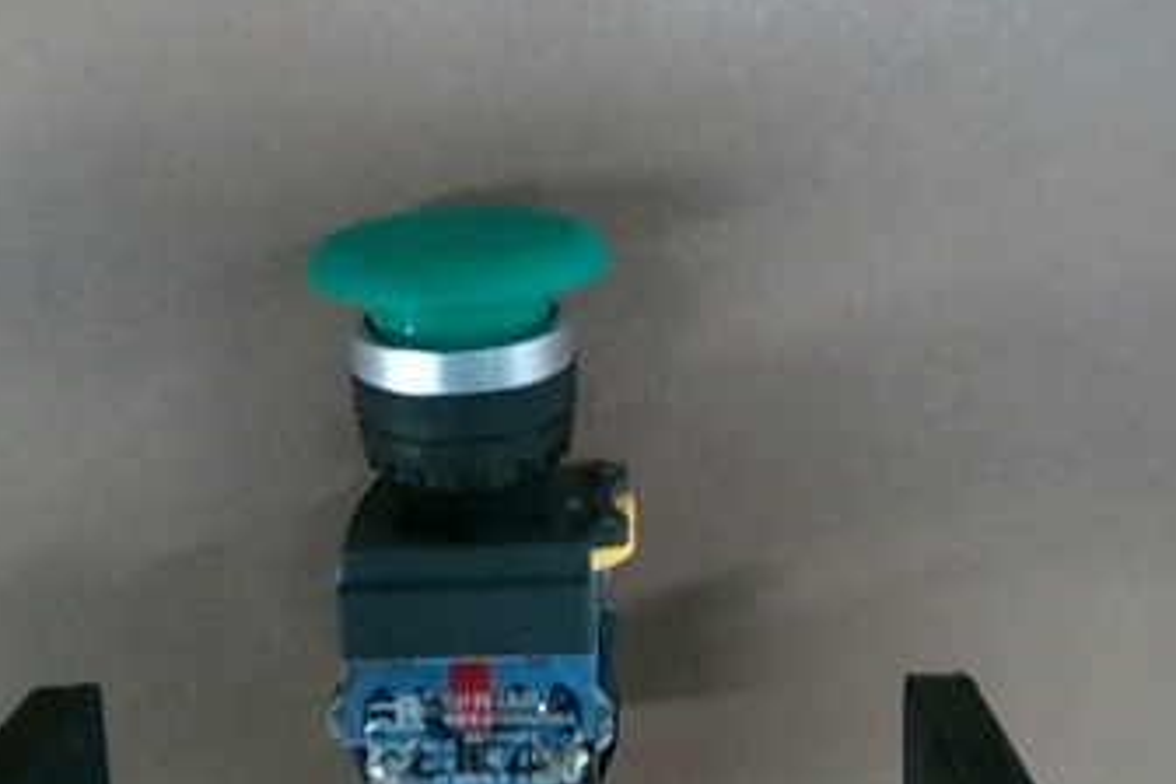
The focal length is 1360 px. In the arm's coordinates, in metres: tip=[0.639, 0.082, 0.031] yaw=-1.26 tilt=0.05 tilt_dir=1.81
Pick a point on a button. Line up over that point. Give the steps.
Button: at (467, 453)
Going straight down, the gripper lands at: (516, 661)
Offset right in the picture ≈ -0.007 m
Offset up in the picture ≈ 0.027 m
Picture right, in the arm's axes = (cos(yaw), sin(yaw)) = (cos(-1.26), sin(-1.26)) = (0.306, -0.952)
Picture up, in the arm's axes = (-sin(yaw), cos(yaw)) = (0.952, 0.306)
Move = offset right * picture right + offset up * picture up = -0.007 * (0.306, -0.952) + 0.027 * (0.952, 0.306) = (0.024, 0.015) m
Goal = tip + move = (0.639, 0.082) + (0.024, 0.015) = (0.663, 0.097) m
Distance to move = sqrt(0.024^2 + 0.015^2) = 0.028 m
Already lined up (within 0.02 m)? 0.028 >= 0.02, so no
